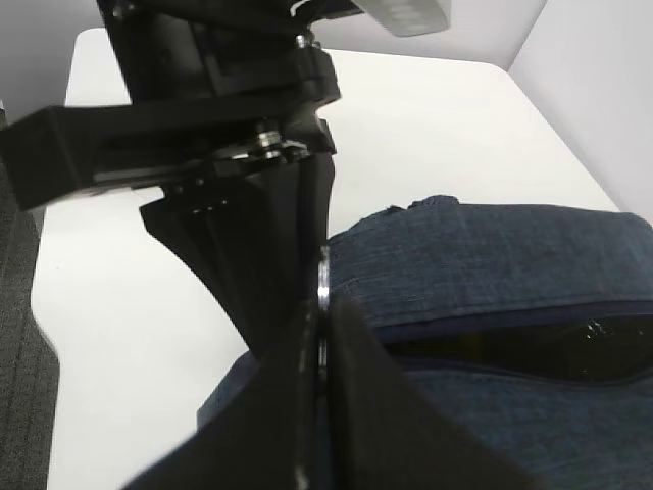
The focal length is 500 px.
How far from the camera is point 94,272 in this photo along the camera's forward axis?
37.8cm

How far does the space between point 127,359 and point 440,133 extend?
0.48m

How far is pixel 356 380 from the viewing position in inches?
3.22

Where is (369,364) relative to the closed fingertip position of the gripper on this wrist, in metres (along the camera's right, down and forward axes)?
(0.008, -0.001, -0.035)

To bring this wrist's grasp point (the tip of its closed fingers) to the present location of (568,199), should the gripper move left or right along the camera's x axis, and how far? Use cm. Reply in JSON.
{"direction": "right", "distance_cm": 29.8}

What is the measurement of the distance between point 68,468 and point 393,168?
0.43 meters

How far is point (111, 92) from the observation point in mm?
534

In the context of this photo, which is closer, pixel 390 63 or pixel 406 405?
pixel 406 405

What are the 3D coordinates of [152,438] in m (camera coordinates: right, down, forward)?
(-0.109, 0.131, 0.311)

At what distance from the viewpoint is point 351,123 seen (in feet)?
2.09

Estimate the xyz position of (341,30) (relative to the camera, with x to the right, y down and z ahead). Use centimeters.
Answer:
(1.8, -28.7, 73.7)

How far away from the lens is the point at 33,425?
960 millimetres

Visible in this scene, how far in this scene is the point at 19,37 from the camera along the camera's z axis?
24.16 inches

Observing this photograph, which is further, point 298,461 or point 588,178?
point 588,178

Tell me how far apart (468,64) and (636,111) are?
0.976 ft

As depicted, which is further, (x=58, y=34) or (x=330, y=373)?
(x=58, y=34)

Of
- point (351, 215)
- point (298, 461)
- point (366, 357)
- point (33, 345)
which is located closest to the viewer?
point (298, 461)

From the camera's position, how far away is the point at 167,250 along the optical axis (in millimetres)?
402

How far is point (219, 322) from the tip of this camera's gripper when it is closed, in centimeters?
26.7

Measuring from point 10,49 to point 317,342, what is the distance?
0.70 meters

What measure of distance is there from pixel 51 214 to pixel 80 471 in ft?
0.67

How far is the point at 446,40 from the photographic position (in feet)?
2.51

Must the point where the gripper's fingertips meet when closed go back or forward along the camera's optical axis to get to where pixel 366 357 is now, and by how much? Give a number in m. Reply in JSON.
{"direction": "back", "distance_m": 0.032}

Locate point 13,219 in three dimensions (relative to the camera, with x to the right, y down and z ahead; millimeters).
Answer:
(-799, -15, 1282)

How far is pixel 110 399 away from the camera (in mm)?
320

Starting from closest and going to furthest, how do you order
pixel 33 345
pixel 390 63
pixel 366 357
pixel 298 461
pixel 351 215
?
pixel 298 461 → pixel 366 357 → pixel 351 215 → pixel 390 63 → pixel 33 345

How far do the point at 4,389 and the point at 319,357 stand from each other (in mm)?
1142
